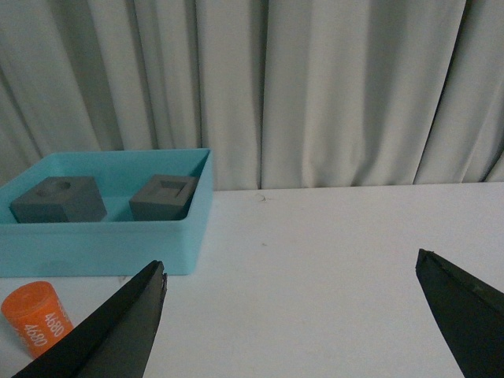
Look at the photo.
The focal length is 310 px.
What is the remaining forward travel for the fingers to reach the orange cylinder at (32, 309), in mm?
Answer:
140 millimetres
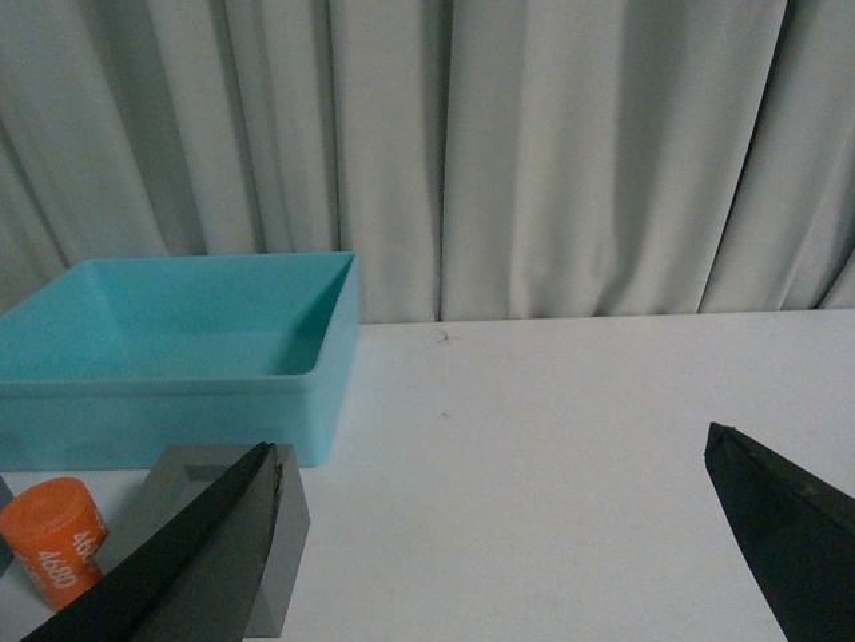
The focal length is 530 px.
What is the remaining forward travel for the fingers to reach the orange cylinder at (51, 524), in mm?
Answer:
139 millimetres
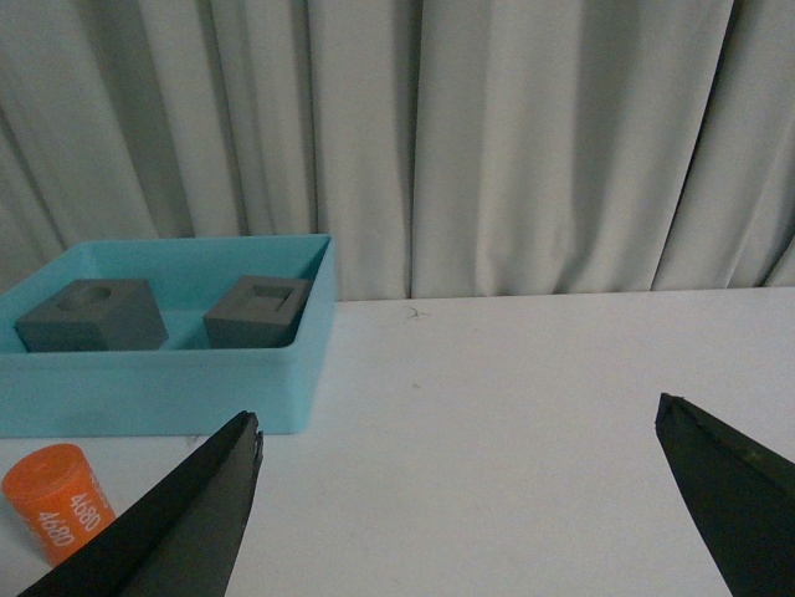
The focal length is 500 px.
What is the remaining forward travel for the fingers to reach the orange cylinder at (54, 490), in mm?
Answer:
139 millimetres
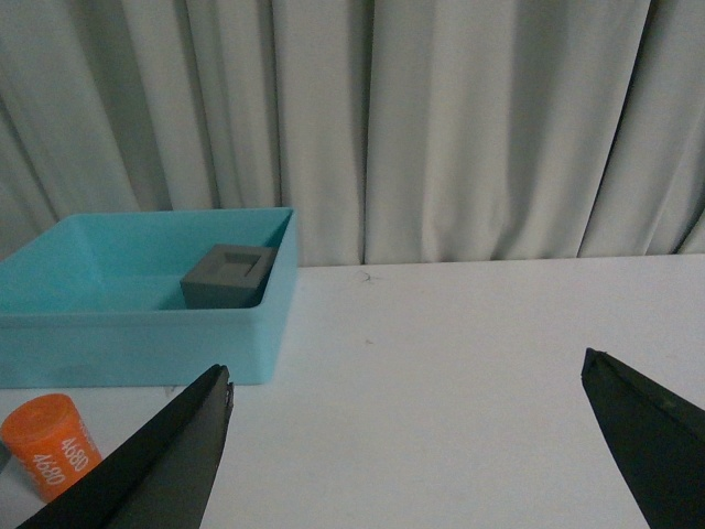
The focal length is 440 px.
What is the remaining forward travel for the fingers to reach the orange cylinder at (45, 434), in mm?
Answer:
138 millimetres
